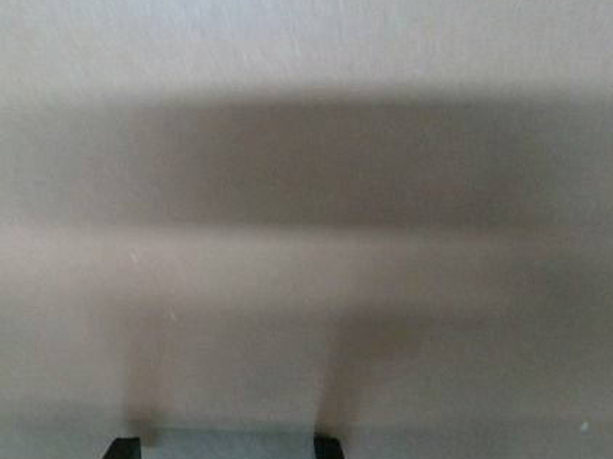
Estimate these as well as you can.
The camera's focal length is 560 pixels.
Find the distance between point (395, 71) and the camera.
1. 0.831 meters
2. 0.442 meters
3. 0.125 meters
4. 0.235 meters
3

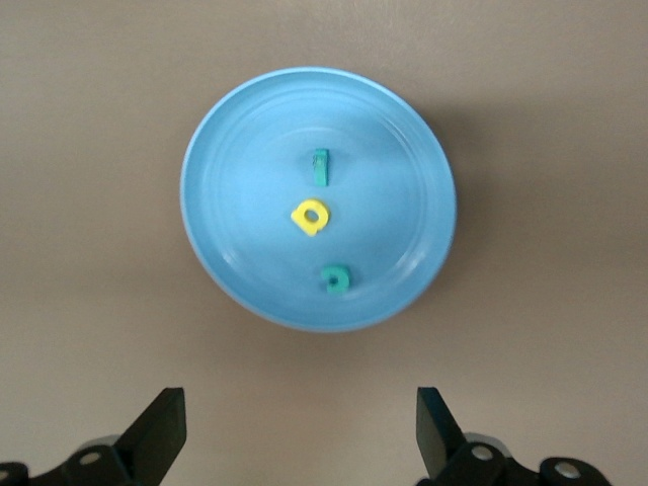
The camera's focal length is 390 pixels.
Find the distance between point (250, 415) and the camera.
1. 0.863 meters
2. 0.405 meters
2

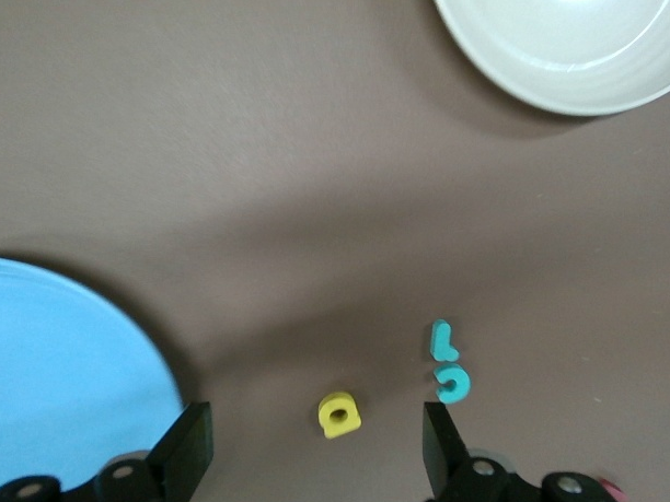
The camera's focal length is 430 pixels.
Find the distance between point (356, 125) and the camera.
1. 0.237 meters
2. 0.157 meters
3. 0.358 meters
1

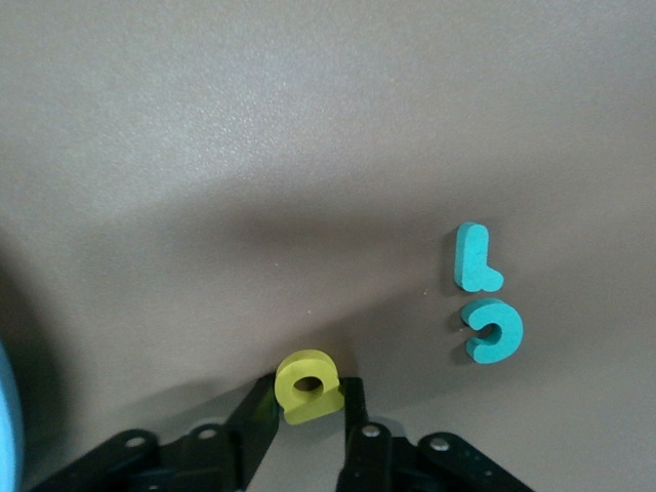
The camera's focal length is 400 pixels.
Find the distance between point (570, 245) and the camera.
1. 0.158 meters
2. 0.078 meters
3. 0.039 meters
1

